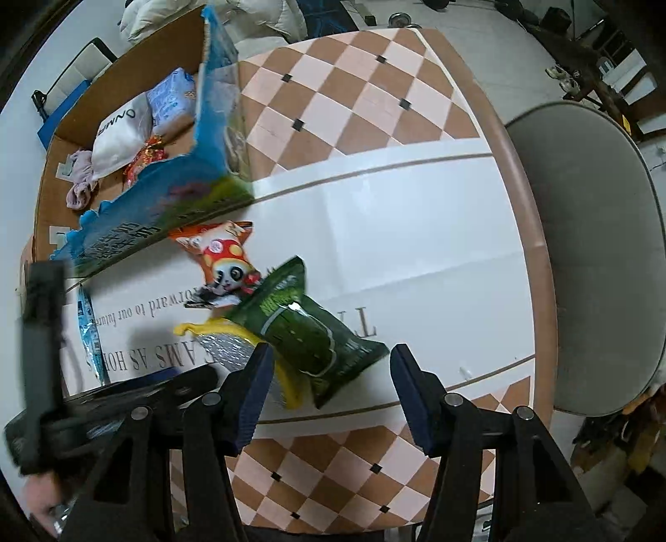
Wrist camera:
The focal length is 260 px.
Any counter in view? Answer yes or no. yes
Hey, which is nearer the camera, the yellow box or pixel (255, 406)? not in view
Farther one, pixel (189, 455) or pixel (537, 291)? pixel (537, 291)
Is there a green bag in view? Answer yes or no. yes
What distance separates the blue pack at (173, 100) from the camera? 193 mm
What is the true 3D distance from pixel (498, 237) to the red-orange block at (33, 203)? not visible
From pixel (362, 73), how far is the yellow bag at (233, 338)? 308 mm
